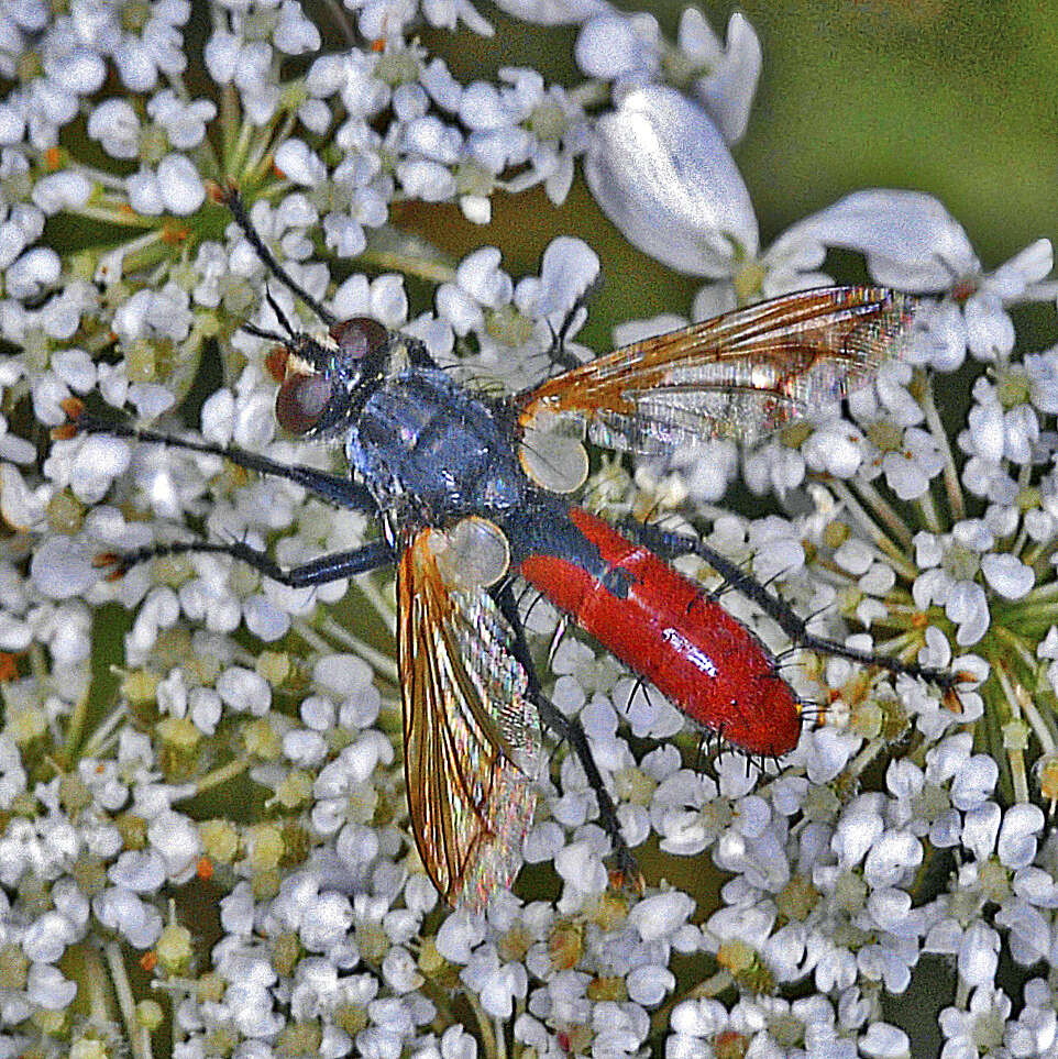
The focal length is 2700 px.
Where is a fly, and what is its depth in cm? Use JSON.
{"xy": [530, 526], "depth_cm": 4.6}
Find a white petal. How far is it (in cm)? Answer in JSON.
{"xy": [672, 184], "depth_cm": 4.9}
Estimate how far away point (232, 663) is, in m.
0.049
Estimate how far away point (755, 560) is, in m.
0.047
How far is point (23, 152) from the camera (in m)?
0.050
